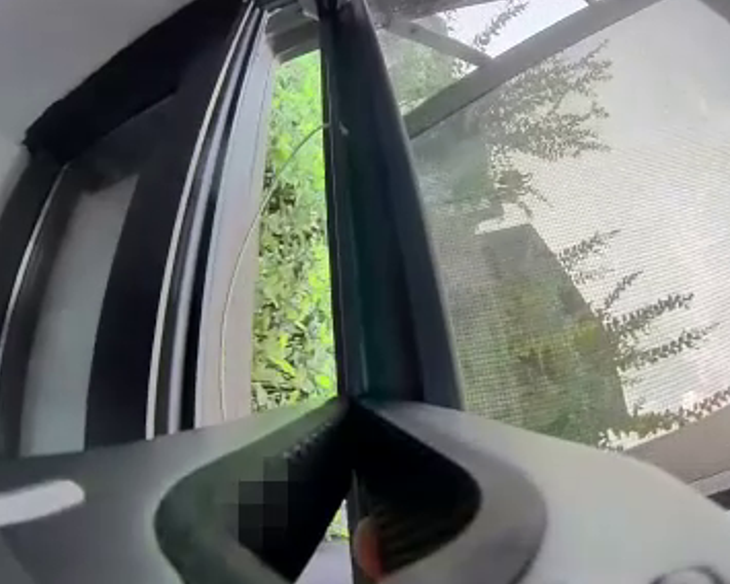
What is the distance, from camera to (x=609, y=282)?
1.100 feet

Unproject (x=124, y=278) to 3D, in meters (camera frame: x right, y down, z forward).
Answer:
(-0.166, -0.005, 0.185)

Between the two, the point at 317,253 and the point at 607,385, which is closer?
the point at 607,385

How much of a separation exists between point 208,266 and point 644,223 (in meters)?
0.468

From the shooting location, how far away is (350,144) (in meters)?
0.141

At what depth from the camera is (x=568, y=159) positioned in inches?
14.98

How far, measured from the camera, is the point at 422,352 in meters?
0.116

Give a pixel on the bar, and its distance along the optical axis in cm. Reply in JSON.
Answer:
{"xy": [377, 210], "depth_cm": 13.0}

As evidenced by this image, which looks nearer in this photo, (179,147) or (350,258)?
(350,258)

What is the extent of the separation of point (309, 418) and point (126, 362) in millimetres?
131

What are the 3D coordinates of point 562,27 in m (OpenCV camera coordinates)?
(0.341, -0.428, 0.364)

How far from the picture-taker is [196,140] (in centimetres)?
20.1

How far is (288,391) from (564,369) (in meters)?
0.398

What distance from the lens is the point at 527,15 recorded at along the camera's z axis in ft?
1.225

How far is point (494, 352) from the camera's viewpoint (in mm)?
407

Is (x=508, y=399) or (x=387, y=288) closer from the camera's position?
(x=387, y=288)

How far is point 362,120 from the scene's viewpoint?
0.464 feet

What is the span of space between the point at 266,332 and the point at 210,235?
324mm
